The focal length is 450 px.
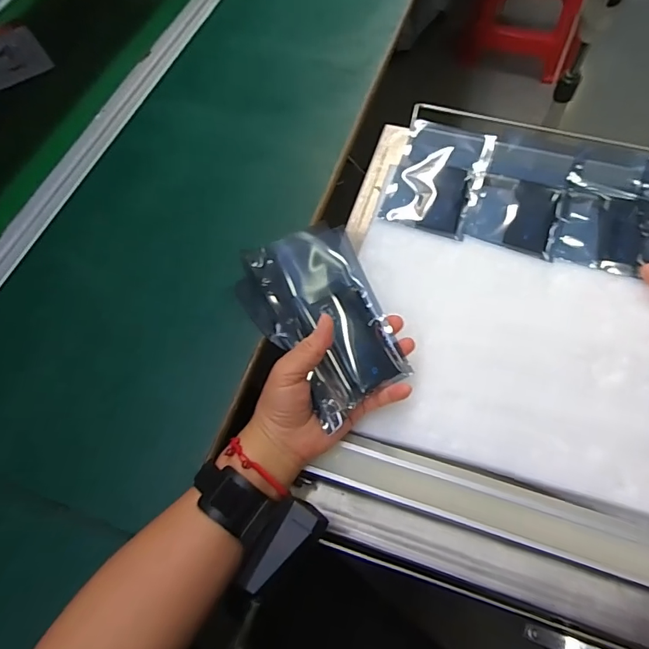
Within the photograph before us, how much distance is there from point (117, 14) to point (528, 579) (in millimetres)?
1174

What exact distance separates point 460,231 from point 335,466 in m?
0.281

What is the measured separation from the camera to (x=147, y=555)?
1.013ft

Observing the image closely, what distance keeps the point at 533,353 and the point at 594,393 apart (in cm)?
6.2

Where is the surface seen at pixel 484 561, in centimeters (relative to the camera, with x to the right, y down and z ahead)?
(13.5, 20.0, 38.3)

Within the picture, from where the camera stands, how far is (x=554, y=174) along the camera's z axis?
50.7 cm

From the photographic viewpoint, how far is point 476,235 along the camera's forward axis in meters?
0.488

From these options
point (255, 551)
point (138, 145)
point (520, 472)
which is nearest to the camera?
point (255, 551)

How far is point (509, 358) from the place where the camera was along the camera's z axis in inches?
16.69

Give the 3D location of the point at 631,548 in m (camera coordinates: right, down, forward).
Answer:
(0.242, 0.176, 0.356)

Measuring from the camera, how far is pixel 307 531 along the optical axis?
32.2 cm

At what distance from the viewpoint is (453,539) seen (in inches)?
15.44

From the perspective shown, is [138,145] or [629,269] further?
[138,145]

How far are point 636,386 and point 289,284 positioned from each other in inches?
12.87

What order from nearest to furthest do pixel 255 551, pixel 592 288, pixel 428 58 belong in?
pixel 255 551 → pixel 592 288 → pixel 428 58

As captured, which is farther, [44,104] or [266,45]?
[266,45]

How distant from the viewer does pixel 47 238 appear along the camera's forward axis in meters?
0.515

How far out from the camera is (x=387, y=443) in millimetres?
394

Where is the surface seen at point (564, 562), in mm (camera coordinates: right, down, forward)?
(196, 194, 370)

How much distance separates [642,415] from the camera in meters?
0.399

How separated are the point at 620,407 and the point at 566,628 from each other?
0.619 ft

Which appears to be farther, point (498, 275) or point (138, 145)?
point (138, 145)

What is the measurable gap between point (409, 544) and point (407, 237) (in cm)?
30.1
